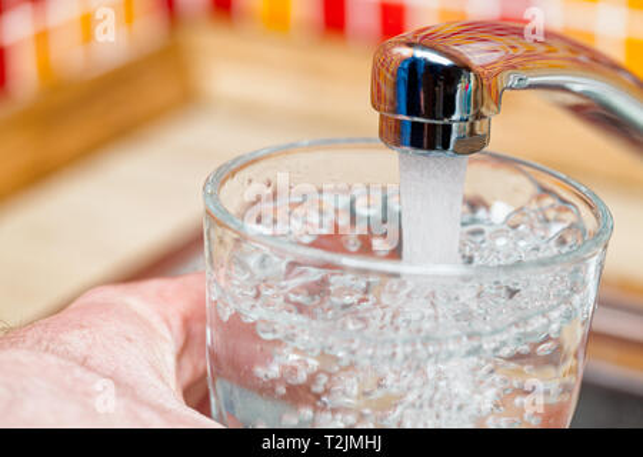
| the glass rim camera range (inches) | 10 |
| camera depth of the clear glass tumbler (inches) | 11 |
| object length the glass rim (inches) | 3 |
